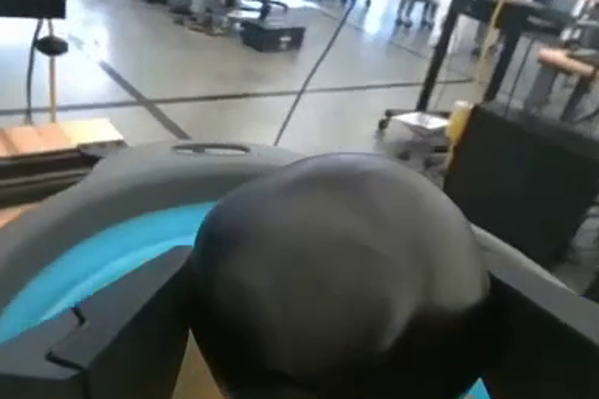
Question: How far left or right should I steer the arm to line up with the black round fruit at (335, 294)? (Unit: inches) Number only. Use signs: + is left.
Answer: 0.1

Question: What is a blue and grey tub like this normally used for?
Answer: Holding water or other items.

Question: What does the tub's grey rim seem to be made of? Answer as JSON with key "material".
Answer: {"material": "plastic"}

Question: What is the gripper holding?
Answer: It is holding a smooth, dark, rounded object.

